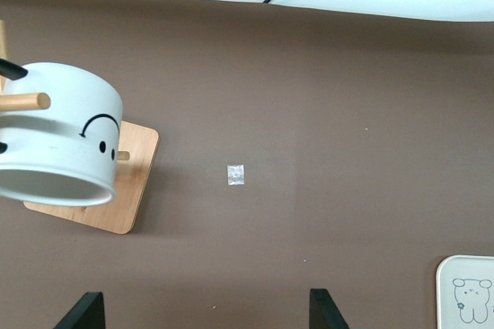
Aligning the TCP with the wooden block at (115, 217) requires a shift to the left.
Only counting the approach direction, the wooden block at (115, 217) is forward of the fingertip plane by 33.5 cm.
